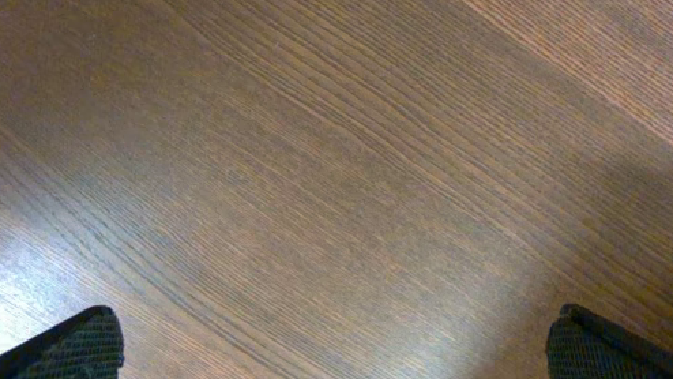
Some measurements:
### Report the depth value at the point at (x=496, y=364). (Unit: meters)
0.297 meters.

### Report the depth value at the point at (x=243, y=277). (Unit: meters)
0.303 meters.

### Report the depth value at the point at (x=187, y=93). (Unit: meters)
0.288 meters.

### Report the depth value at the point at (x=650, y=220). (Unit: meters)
0.275 meters.

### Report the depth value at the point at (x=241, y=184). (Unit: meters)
0.294 meters.

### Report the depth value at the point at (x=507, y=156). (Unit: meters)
0.277 meters.

